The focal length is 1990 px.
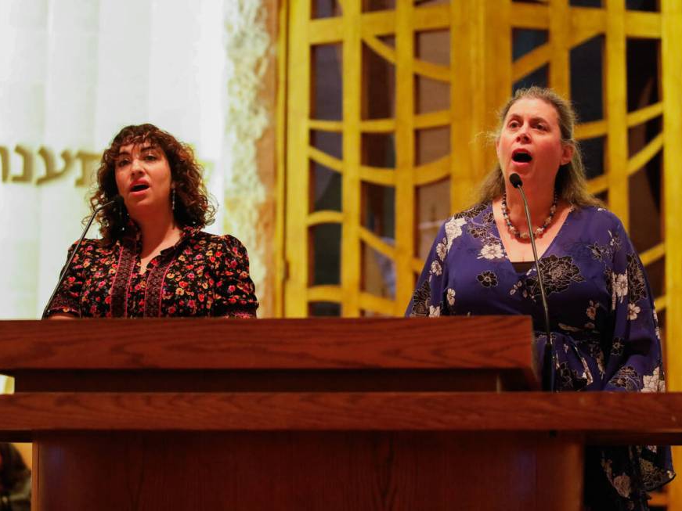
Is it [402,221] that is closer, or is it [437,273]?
[437,273]

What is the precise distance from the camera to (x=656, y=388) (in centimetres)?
436

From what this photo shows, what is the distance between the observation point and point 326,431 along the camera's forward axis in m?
2.94

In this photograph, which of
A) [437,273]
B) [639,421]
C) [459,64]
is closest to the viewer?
[639,421]

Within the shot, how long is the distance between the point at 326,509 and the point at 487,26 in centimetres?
501

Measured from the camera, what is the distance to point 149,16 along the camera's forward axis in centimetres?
851

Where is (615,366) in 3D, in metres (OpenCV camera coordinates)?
(0.61, 0.25, 4.41)

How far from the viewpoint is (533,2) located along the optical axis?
7895mm

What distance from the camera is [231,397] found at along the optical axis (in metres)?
2.89

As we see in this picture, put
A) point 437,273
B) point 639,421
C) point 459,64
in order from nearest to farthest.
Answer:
point 639,421
point 437,273
point 459,64

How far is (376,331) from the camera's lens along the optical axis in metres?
2.93

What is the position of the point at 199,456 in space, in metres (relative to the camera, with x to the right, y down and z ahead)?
(-0.21, 0.30, 3.00)

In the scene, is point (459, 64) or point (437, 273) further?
point (459, 64)

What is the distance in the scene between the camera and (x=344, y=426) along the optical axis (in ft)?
9.26

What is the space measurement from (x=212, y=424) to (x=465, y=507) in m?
0.39

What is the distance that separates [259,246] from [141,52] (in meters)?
1.11

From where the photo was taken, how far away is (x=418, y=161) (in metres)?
7.92

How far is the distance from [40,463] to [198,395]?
0.38 meters

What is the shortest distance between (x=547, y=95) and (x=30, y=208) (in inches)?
153

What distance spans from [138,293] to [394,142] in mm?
3171

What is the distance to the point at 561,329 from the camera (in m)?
4.45

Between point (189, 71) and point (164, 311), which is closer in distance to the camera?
point (164, 311)

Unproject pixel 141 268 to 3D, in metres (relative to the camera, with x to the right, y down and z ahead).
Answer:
(-0.51, 0.03, 5.10)
